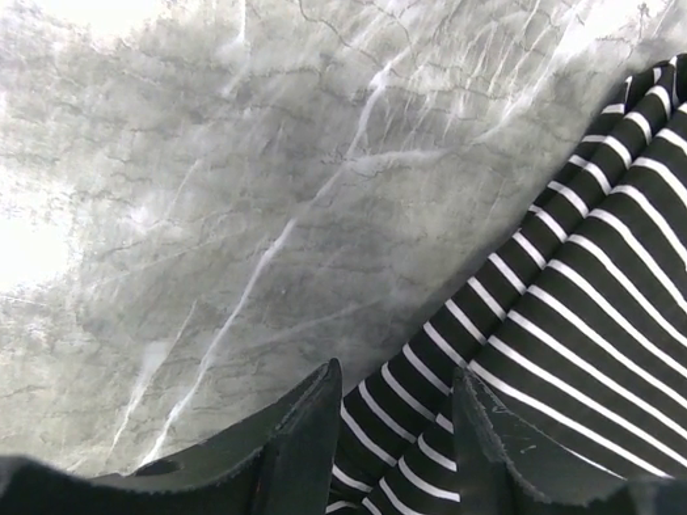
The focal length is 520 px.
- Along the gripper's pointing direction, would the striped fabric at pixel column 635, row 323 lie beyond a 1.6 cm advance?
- yep
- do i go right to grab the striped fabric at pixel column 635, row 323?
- yep
